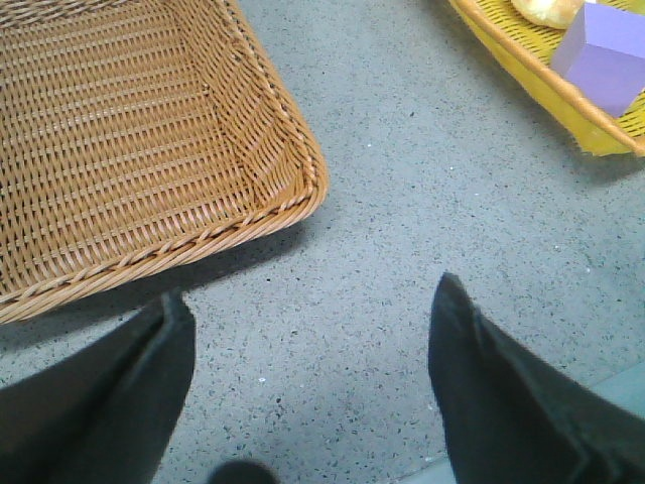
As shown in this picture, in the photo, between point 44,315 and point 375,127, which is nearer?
point 44,315

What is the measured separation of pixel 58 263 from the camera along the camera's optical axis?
315 mm

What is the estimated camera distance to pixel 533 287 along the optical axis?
34.0 centimetres

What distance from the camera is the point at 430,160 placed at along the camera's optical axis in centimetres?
39.8

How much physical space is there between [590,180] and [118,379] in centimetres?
40.3

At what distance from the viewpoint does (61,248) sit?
319 millimetres

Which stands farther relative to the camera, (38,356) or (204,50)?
(204,50)

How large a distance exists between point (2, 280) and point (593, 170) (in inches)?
16.97

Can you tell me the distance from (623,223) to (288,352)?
26.8 cm

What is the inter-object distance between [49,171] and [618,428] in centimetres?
37.4

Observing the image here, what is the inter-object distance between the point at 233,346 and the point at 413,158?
0.20 metres

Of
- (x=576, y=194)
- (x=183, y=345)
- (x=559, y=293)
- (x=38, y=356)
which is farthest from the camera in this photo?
(x=576, y=194)

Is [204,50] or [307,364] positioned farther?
[204,50]

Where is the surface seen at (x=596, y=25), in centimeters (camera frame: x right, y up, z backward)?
(20.6, 14.7, -37.7)

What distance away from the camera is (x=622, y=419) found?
0.225 ft

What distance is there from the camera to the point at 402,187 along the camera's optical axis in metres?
0.38

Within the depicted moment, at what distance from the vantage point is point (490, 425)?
86 mm

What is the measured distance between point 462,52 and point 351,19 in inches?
4.47

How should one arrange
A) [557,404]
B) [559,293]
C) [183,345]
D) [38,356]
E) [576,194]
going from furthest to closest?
[576,194] → [559,293] → [38,356] → [183,345] → [557,404]

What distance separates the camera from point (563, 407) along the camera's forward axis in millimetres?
70

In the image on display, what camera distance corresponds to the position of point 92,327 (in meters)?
0.31

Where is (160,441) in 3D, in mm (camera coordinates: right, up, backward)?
(-32, -43, -98)

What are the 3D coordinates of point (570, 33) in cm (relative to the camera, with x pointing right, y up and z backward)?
(20.0, 15.0, -40.4)
